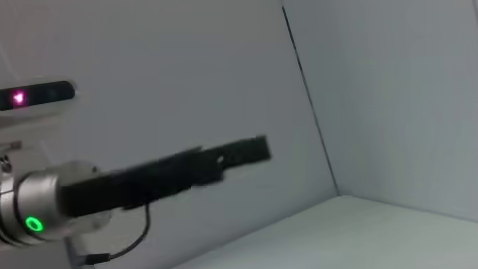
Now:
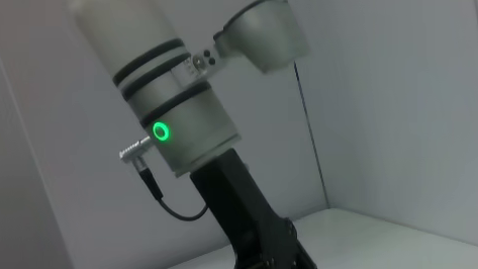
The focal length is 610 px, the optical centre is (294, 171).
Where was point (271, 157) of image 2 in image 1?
[278, 149]
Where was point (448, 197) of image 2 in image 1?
[453, 179]
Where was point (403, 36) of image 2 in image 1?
[401, 24]
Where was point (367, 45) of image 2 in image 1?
[366, 34]
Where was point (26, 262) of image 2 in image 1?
[47, 265]
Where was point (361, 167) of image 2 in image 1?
[367, 154]
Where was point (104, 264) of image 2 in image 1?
[123, 263]
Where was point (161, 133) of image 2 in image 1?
moved
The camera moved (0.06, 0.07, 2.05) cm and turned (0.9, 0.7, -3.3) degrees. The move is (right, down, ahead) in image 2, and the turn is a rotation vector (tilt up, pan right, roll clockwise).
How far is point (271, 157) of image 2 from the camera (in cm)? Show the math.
Same point in image 1: (278, 149)
Lens distortion: small
With the camera's turn undone = (278, 149) rotated by (-0.9, -0.7, 3.3) degrees = (272, 157)
Shift in x = 272 − 271 = 1 px, too small to triangulate
Estimated depth ≈ 96.1 cm
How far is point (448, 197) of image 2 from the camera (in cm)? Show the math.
Same point in image 1: (453, 179)
Lens distortion: small
With the camera's turn undone = (453, 179) rotated by (-0.9, -0.7, 3.3) degrees = (444, 197)
Shift in x = 444 − 448 = -4 px, too small to triangulate
Estimated depth ≈ 71.7 cm
